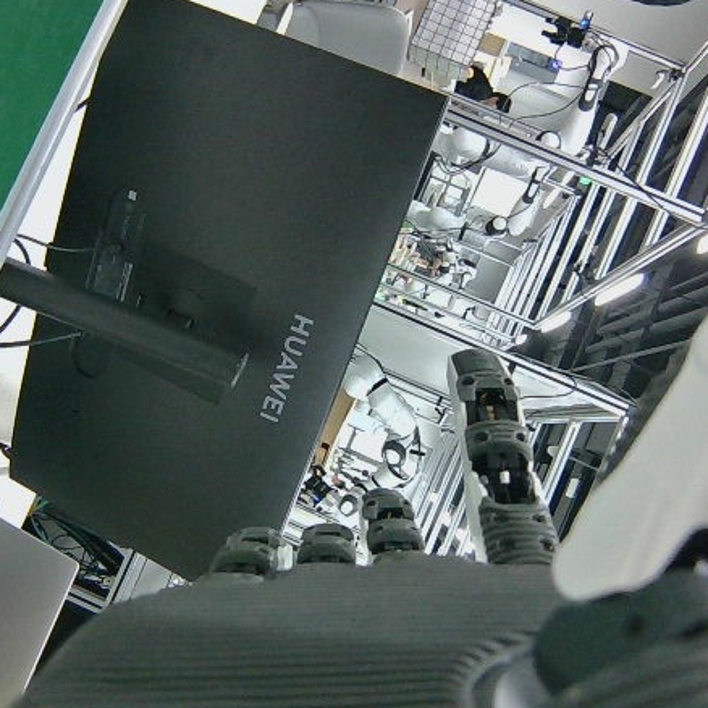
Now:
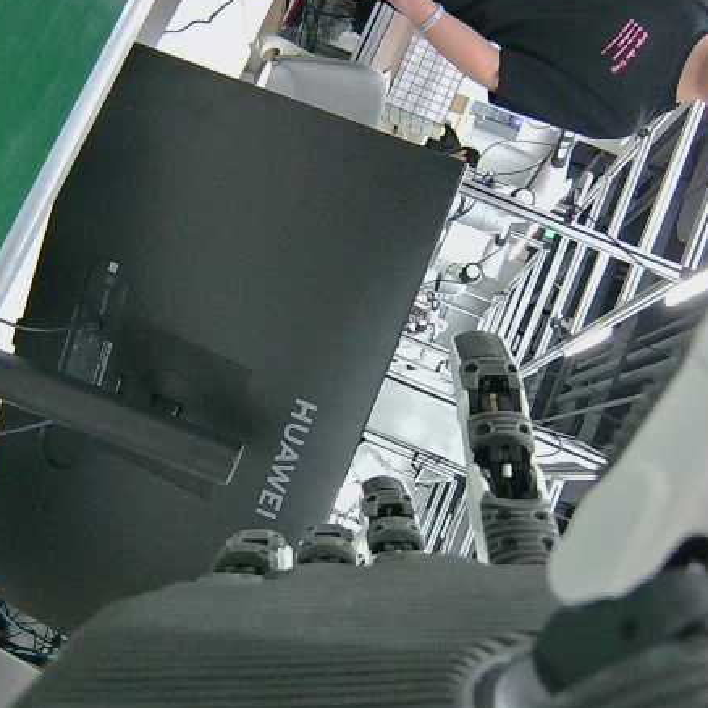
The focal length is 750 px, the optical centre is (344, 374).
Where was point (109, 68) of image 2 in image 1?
[112, 11]
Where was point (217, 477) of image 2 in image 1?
[225, 383]
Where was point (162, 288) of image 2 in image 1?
[176, 214]
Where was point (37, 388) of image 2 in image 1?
[67, 302]
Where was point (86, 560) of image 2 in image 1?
[112, 460]
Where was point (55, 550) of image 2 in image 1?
[85, 452]
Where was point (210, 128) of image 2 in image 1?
[218, 66]
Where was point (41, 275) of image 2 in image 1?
[69, 201]
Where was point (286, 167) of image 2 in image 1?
[286, 102]
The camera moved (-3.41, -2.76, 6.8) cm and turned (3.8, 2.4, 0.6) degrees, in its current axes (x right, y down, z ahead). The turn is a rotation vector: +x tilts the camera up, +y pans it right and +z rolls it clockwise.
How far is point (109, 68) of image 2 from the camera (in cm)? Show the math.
In image 1: (112, 11)
Lens distortion: small
With the camera's turn undone = (112, 11) rotated by (-3.8, -2.4, -0.6) degrees = (81, 69)
Parallax in x = 81 - 109 = -28 px
Pixels from centre = 81 - 344 = -263 px
Depth = (focal length × move right - pixels from centre × move ahead) / parallax = (750 × (-3.41) - (-263) × 6.8) / (-28) = (-2557.5 - (-1788.4)) / (-28) = -769.1 / (-28) = 27.5 cm
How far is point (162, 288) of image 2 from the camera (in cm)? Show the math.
In image 1: (176, 214)
Lens distortion: small
With the camera's turn undone = (176, 214) rotated by (-3.8, -2.4, -0.6) degrees = (143, 266)
Parallax in y = 266 - 288 = -22 px
Pixels from centre = 266 - 374 = -108 px
Depth = (focal length × move down - pixels from centre × move ahead) / parallax = (750 × (-2.76) - (-108) × 6.8) / (-22) = (-2070 - (-734.4)) / (-22) = -1335.6 / (-22) = 60.7 cm
